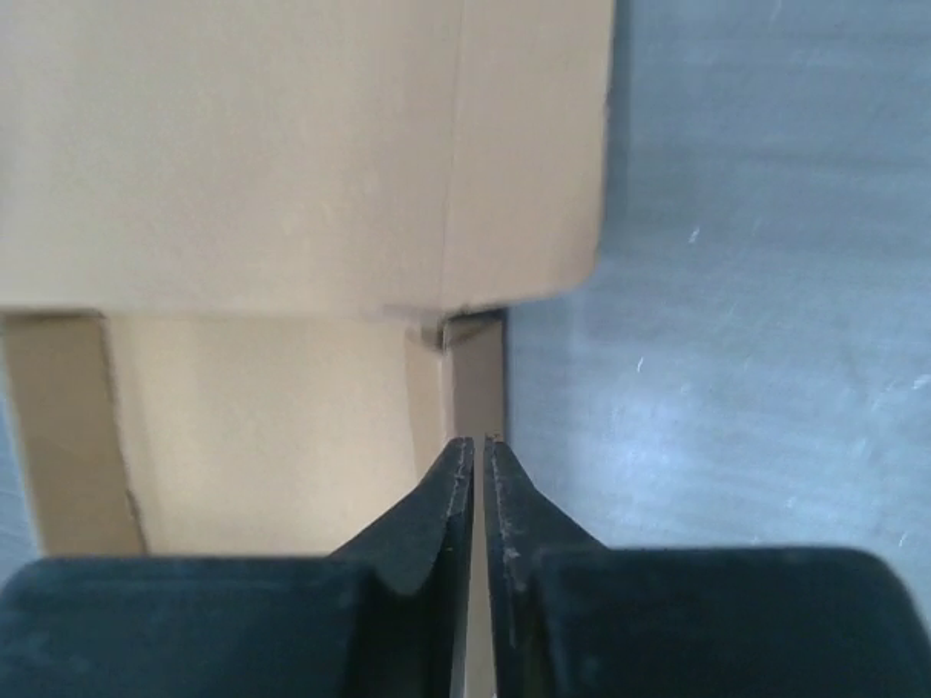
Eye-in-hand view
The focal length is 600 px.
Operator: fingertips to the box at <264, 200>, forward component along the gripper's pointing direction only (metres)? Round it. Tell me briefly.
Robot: Approximately 0.13 m.
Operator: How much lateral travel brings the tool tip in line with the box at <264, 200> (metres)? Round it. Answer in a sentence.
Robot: That's 0.09 m to the left.
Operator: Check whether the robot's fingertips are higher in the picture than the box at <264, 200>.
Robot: No.
